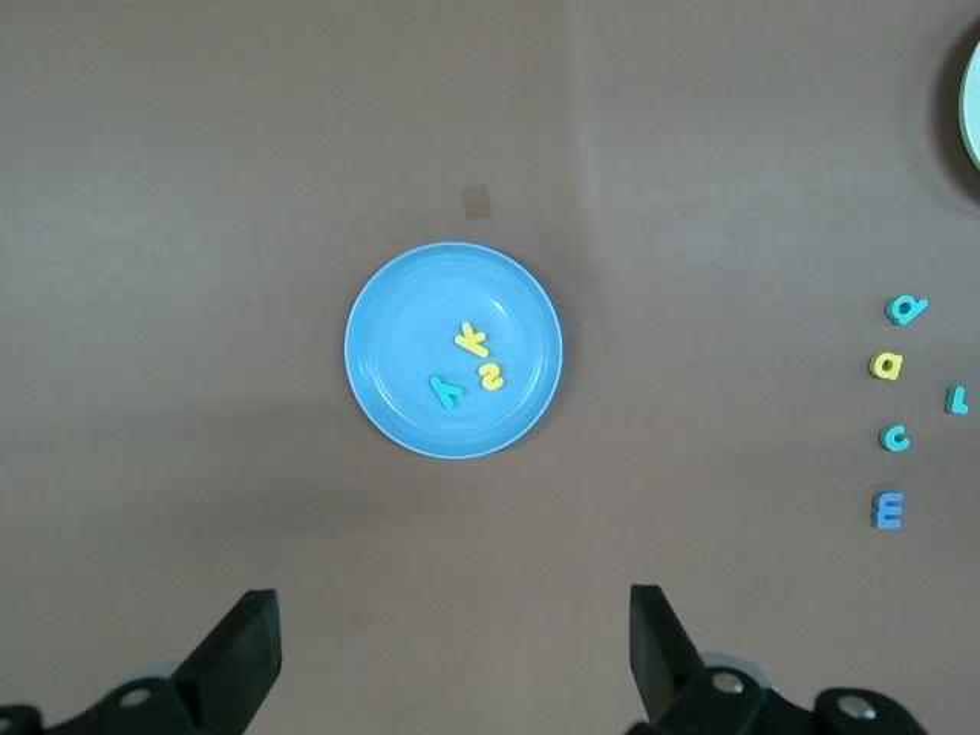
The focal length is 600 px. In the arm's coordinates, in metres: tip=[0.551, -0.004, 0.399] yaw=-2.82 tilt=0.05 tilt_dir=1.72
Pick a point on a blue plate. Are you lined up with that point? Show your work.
Blue plate: pixel (454, 391)
Where the gripper would land: (488, 381)
Error right in the picture ≈ -0.033 m
Error up in the picture ≈ -0.009 m
Picture right, in the arm's axes = (cos(yaw), sin(yaw)) = (cos(-2.82), sin(-2.82)) = (-0.949, -0.316)
Picture up, in the arm's axes = (-sin(yaw), cos(yaw)) = (0.316, -0.949)
Move = error right · picture right + error up · picture up = -0.033 · (-0.949, -0.316) + (-0.009) · (0.316, -0.949) = (0.028, 0.019) m
Target = tip + move = (0.551, -0.004) + (0.028, 0.019) = (0.579, 0.015) m
Distance to move = √(0.028² + 0.019²) = 0.034 m
Lined up (within 0.02 m)? 0.034 ≥ 0.02, so no
